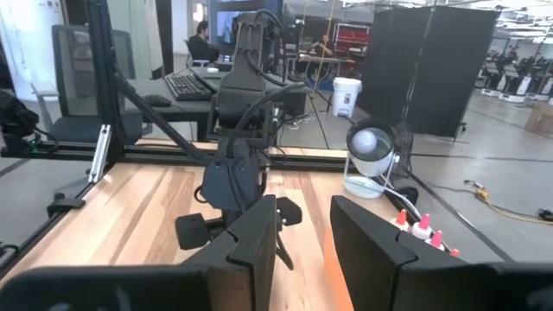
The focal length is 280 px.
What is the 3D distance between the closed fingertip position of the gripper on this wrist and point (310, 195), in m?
0.605

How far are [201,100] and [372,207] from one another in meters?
0.828

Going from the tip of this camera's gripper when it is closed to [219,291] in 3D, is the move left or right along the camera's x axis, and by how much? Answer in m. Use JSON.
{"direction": "left", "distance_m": 0.018}

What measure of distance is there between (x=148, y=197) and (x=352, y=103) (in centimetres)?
441.2

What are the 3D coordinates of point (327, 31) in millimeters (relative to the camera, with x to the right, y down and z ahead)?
(833, -2101, 4674)

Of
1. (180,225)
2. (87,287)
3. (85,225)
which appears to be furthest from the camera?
(85,225)

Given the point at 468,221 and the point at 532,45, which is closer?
the point at 468,221

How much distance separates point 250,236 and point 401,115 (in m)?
4.314

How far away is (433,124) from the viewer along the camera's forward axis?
3.916m

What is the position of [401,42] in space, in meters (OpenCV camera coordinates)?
(1.718, -1.586, 3.864)

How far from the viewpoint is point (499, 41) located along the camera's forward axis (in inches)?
183.68

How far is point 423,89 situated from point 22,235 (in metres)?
4.204

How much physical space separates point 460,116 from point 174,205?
168.88 inches

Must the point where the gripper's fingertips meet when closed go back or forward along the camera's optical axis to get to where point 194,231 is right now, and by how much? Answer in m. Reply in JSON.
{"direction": "forward", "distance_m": 0.266}

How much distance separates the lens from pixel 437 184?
274.6 centimetres

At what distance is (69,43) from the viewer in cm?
177.7

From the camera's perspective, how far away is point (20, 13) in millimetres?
3074

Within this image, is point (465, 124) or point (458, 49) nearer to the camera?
point (458, 49)

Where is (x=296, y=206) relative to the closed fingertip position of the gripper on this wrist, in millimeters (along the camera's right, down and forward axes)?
(21, 61, 345)

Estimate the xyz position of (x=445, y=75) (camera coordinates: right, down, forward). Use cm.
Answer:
(221.7, -107.9, 367.6)

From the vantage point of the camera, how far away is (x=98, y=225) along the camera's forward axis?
52.6 centimetres

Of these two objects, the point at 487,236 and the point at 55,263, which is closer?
the point at 55,263

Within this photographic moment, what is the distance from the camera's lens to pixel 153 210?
0.588 m

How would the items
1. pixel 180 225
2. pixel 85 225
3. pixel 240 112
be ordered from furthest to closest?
pixel 85 225 > pixel 180 225 > pixel 240 112

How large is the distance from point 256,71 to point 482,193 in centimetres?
305.2

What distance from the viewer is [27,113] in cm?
70.2

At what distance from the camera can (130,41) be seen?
1.949 metres
